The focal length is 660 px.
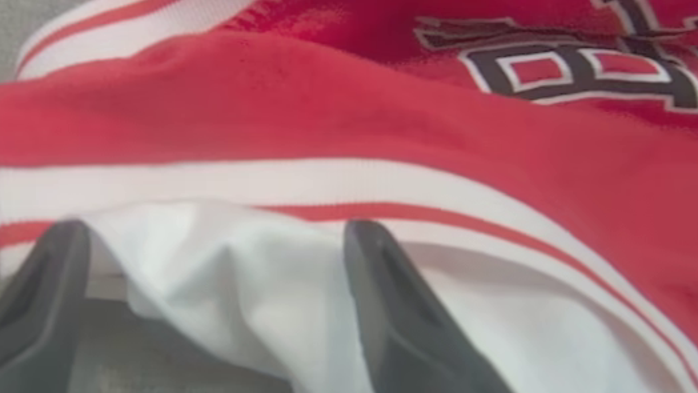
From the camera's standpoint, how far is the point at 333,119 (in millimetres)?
136

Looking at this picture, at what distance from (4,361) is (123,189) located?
51 mm

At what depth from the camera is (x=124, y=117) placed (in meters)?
0.121

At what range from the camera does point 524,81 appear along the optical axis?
184 millimetres

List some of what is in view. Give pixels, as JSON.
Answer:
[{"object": "white sleeve", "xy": [241, 296]}]

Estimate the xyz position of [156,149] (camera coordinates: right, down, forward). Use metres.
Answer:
(-0.037, -0.009, 0.123)

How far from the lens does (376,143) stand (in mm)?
137

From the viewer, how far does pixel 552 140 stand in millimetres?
176

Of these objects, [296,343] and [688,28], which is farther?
[688,28]

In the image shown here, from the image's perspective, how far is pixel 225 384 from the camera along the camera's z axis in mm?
135

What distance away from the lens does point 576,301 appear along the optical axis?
0.132 m

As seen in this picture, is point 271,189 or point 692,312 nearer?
point 271,189

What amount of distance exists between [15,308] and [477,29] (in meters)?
0.143

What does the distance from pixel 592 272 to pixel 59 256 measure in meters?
0.097

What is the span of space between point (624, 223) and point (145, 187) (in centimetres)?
11.9

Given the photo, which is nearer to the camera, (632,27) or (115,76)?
(115,76)

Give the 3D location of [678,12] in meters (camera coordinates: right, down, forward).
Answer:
(0.091, -0.052, 0.198)

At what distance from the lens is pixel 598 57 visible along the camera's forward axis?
0.193m
